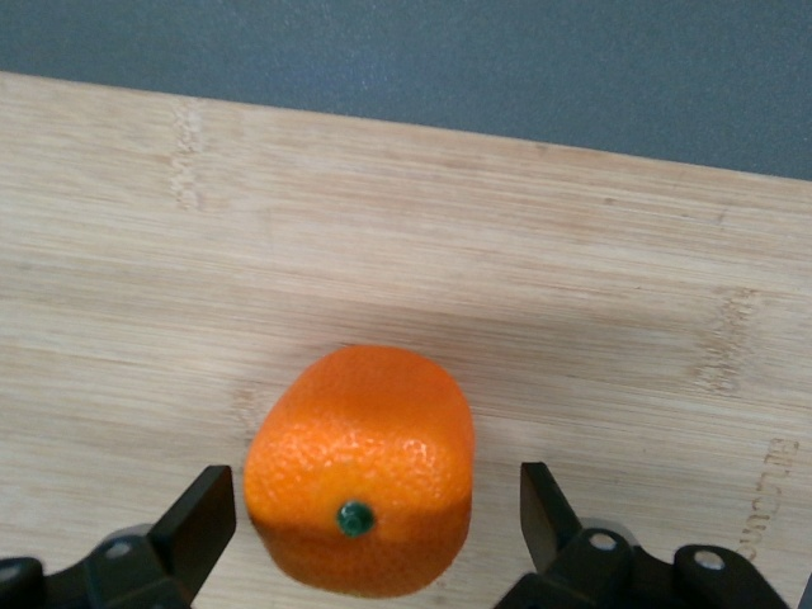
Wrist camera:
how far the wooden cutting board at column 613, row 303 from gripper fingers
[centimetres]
about 10.0 centimetres
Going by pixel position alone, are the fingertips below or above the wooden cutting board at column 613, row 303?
below
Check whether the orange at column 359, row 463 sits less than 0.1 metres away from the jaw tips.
yes
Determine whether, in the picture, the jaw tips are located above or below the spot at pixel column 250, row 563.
above
